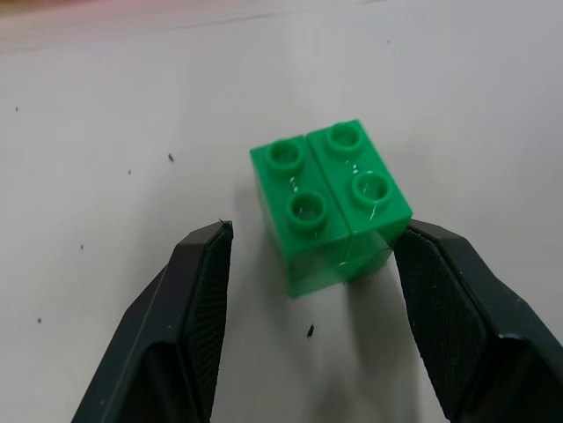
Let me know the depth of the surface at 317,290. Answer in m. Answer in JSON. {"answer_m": 0.112}
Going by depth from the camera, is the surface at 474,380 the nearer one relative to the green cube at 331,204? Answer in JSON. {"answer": true}
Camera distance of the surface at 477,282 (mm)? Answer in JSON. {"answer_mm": 65}
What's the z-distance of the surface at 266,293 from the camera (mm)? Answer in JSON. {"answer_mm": 115}
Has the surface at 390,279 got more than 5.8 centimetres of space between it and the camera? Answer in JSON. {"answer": true}
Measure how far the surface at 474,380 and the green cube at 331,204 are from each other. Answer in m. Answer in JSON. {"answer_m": 0.049}
